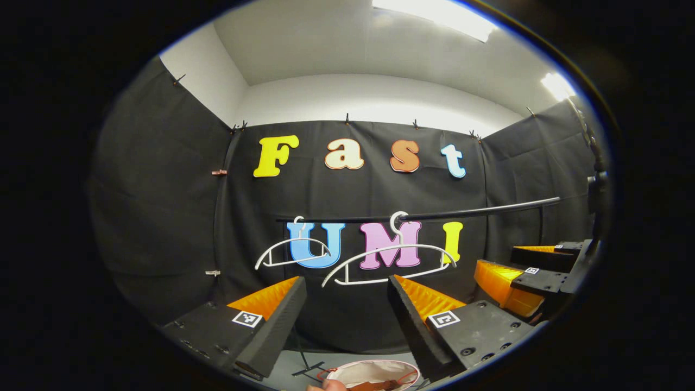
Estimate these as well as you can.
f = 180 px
Query: how far is the spot at (253, 258) from the spot at (354, 243) in real life
Use centimetres.
Result: 59.4 cm
Query: how far the spot at (332, 207) from the spot at (442, 100)
Use centimetres.
Result: 174.3 cm
Query: At what distance from the camera does the spot at (332, 207) appear, in centimetres?
Result: 94.2 cm
